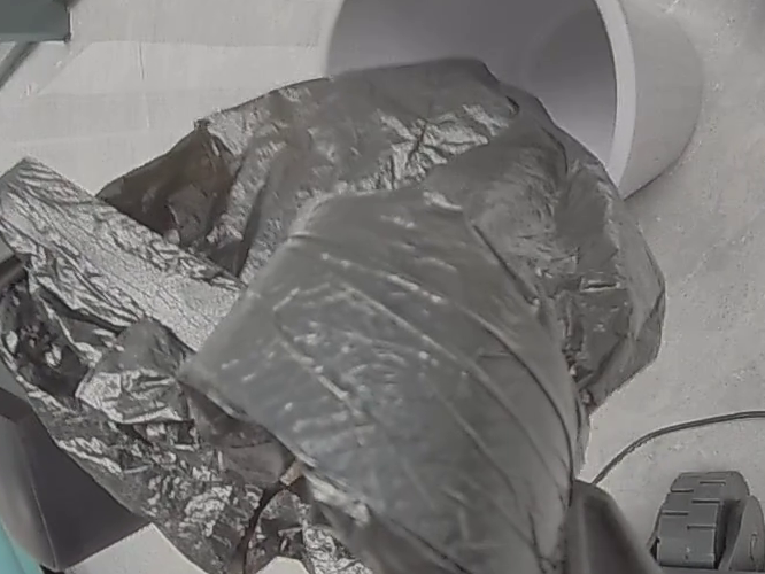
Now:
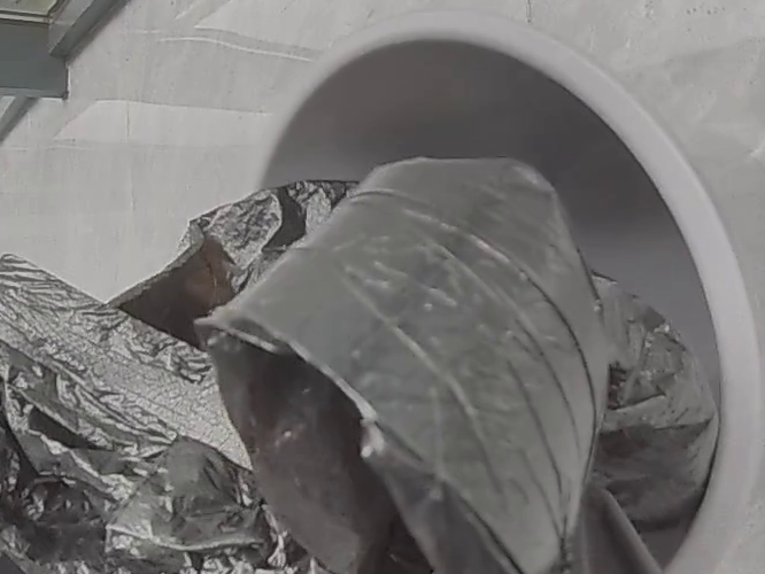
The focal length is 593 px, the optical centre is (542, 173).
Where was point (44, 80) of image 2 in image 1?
[47, 24]
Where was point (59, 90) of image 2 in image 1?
[61, 32]
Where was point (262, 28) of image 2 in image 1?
out of view
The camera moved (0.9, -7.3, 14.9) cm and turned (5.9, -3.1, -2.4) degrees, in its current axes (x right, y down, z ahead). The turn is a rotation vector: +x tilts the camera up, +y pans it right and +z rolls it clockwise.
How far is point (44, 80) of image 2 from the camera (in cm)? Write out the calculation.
Same point in image 1: (47, 24)
Lens distortion: too large to triangulate
Depth ≈ 101.4 cm
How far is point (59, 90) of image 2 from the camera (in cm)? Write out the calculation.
Same point in image 1: (61, 32)
Lens distortion: too large to triangulate
Depth ≈ 104.2 cm
